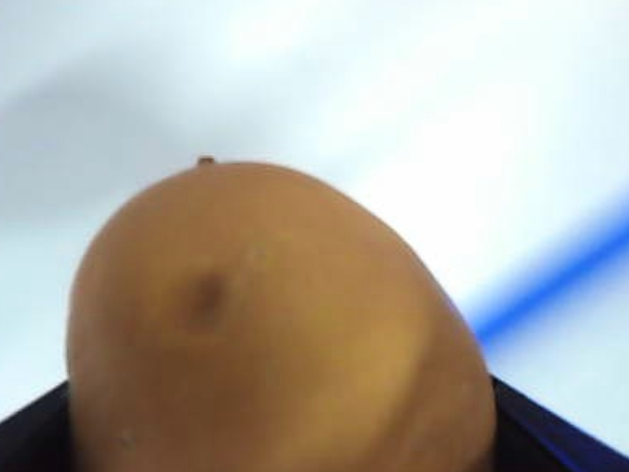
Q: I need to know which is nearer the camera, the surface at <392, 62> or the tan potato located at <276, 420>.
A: The tan potato located at <276, 420>.
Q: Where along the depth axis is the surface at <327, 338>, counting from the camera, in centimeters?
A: ~9.2cm.
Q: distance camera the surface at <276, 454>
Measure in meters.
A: ~0.086m.
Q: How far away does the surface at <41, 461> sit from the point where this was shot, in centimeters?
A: ~10.1cm.
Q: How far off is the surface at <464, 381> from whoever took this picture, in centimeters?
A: ~10.6cm.
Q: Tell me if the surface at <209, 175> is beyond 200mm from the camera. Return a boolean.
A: False
